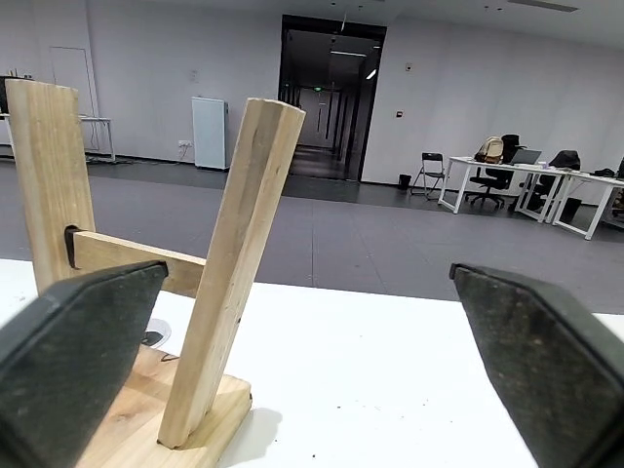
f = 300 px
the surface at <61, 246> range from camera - 8 inches
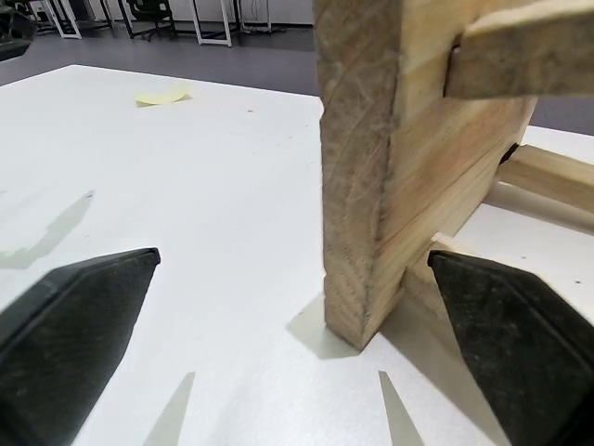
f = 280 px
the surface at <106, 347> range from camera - 3 inches
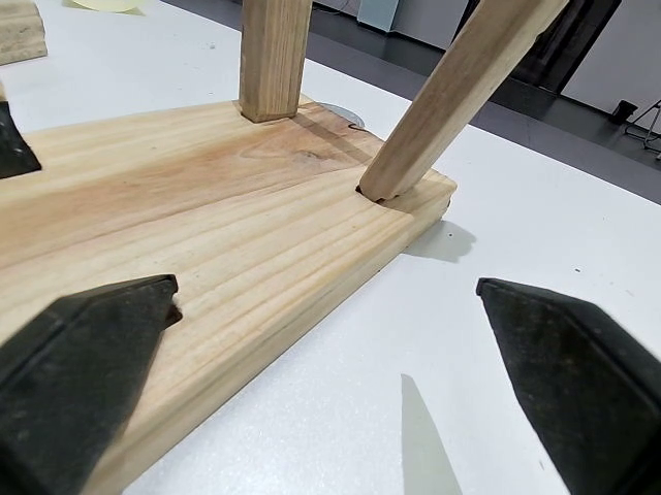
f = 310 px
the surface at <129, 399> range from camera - 3 inches
